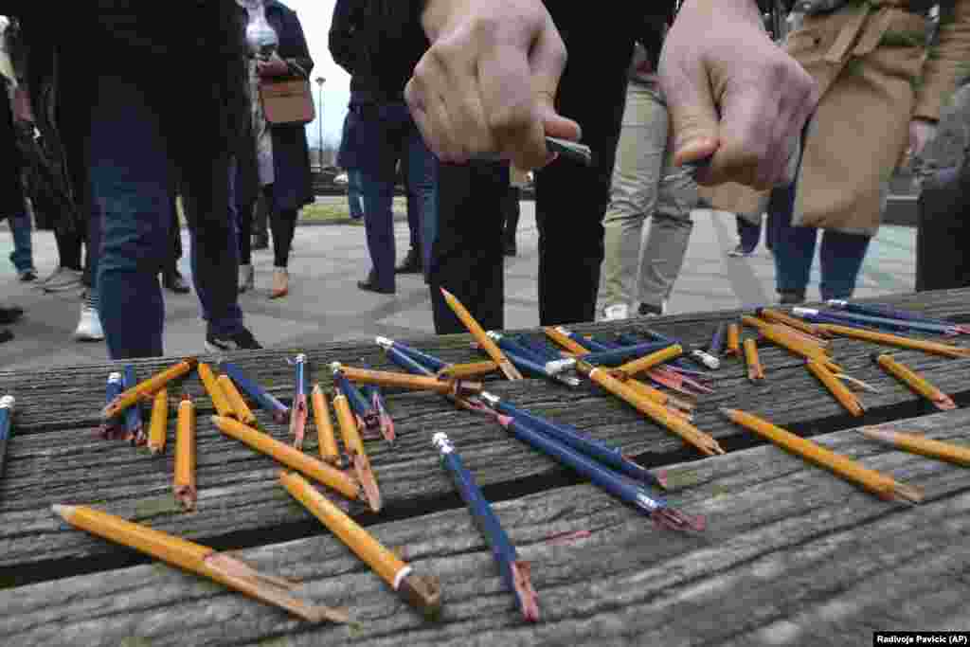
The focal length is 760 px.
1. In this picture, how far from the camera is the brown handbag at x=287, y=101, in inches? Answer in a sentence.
In camera coordinates, the brown handbag at x=287, y=101 has a depth of 135.8 in.
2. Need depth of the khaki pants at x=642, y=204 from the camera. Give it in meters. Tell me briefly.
The depth of the khaki pants at x=642, y=204 is 2.640 m.
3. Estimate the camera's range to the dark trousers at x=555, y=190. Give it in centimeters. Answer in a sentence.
From the viewpoint of this photo, the dark trousers at x=555, y=190 is 168.2 cm away.
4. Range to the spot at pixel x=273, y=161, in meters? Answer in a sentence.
Measured from the camera, the spot at pixel x=273, y=161 is 3.576 m away.
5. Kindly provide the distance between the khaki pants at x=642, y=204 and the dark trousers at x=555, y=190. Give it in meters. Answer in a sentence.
Taking depth into account, the khaki pants at x=642, y=204 and the dark trousers at x=555, y=190 are 1.043 m apart.
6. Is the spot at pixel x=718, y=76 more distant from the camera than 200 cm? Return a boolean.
false
